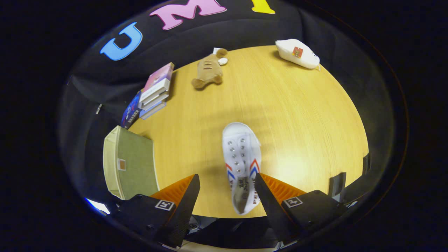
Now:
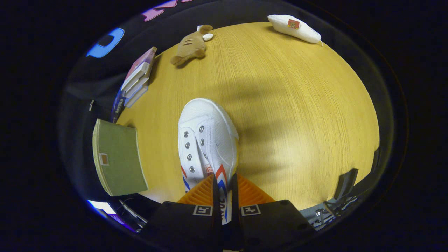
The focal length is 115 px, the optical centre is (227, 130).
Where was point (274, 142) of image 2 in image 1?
[276, 155]
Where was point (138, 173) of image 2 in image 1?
[152, 180]
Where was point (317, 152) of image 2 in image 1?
[308, 161]
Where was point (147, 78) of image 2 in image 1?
[167, 95]
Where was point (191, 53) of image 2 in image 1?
[211, 78]
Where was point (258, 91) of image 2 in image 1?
[265, 117]
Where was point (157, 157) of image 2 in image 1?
[176, 167]
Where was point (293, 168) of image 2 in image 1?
[291, 174]
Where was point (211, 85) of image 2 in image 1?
[228, 110]
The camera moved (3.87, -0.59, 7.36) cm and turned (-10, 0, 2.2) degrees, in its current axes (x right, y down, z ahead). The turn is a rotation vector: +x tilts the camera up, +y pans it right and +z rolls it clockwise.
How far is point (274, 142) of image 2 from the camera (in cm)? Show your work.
In image 1: (276, 155)
Lens distortion: too large to triangulate
Estimated depth ≈ 18.7 cm
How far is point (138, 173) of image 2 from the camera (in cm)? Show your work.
In image 1: (152, 180)
Lens distortion: too large to triangulate
Estimated depth ≈ 28.3 cm
